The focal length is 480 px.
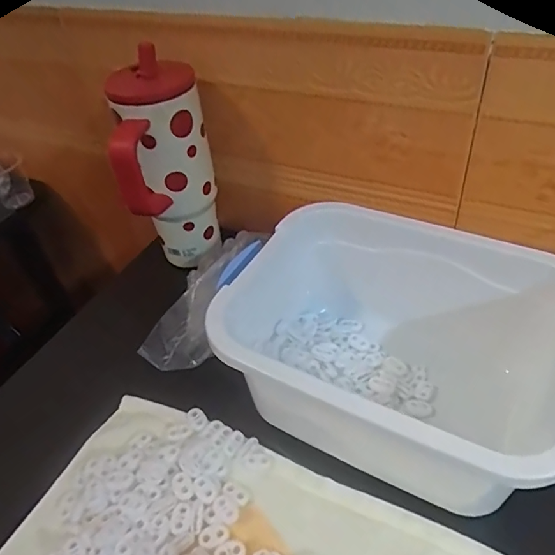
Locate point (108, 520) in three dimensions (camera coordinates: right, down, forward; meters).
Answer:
(-0.125, 0.180, 0.358)

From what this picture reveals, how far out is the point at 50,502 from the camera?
38.4 cm

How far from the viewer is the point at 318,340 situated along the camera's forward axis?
1.505 feet

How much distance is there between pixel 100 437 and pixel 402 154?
0.37 meters

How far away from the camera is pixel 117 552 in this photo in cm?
33.4

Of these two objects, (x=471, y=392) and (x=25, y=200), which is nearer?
(x=471, y=392)

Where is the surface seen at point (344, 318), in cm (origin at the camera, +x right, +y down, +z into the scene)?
(6.9, 4.1, 49.5)

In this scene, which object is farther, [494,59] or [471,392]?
[471,392]

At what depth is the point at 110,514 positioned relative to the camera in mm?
362

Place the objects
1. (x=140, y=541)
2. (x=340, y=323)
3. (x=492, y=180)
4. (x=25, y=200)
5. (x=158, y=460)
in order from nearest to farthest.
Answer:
(x=140, y=541)
(x=158, y=460)
(x=492, y=180)
(x=340, y=323)
(x=25, y=200)

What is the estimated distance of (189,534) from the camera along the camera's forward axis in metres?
0.35

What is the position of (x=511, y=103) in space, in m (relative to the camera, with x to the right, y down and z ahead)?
(0.184, -0.137, 0.381)

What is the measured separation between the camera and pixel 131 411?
44.0cm

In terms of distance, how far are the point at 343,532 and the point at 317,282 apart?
0.716 ft

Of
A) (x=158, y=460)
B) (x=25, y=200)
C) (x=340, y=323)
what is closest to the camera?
(x=158, y=460)

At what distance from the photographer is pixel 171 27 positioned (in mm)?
431

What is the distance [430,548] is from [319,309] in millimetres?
230

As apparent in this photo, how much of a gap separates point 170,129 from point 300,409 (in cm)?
28.0

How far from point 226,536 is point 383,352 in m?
0.21

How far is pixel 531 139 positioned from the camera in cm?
38.7

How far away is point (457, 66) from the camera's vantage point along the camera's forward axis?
15.08 inches

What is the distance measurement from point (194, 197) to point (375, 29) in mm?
241
